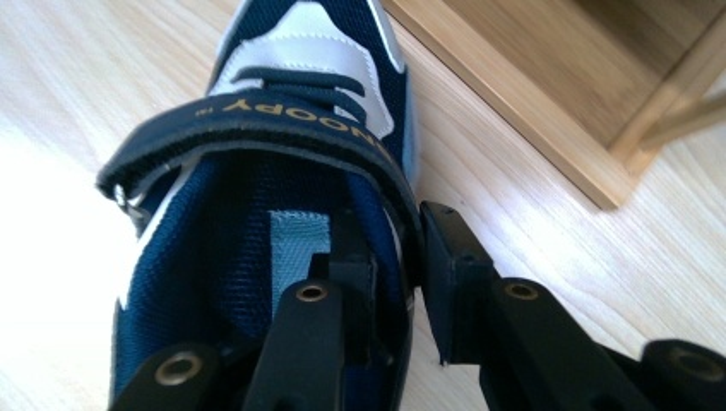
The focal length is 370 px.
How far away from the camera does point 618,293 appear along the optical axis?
18.2 centimetres

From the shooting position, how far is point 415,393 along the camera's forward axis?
0.16 m

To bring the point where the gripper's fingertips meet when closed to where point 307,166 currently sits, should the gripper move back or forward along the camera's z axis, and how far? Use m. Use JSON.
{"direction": "back", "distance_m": 0.025}

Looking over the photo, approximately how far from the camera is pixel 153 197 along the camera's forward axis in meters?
0.07

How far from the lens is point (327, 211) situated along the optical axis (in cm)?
9.0

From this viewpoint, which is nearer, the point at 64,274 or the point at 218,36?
the point at 64,274

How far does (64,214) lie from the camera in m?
0.16

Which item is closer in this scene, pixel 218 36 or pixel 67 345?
pixel 67 345

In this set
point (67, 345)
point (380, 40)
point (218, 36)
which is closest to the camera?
point (380, 40)

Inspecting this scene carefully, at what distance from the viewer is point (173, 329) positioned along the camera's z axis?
7.6cm

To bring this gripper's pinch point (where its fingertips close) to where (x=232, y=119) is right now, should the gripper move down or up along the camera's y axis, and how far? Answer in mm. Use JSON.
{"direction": "up", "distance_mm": 22}

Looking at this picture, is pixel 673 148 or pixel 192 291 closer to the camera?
pixel 192 291

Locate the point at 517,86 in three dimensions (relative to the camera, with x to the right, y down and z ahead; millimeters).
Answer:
(80, -61, 190)

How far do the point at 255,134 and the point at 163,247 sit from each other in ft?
0.10

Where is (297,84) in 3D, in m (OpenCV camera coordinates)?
(-0.016, -0.030, 0.094)

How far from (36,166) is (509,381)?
0.20 metres

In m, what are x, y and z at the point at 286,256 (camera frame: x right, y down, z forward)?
(-0.018, 0.012, 0.089)

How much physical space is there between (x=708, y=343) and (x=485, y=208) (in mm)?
128

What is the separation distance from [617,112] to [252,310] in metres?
0.21

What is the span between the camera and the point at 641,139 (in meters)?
0.19

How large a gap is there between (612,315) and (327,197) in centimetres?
16.7

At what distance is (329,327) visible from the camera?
60mm

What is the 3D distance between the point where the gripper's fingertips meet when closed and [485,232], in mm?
85

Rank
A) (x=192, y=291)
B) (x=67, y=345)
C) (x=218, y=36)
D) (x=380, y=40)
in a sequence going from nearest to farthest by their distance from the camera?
(x=192, y=291), (x=380, y=40), (x=67, y=345), (x=218, y=36)

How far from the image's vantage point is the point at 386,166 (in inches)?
3.20

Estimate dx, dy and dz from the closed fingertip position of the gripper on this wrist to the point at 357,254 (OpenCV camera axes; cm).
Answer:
(-1.0, 0.3, -3.8)

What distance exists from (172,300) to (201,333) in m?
0.01
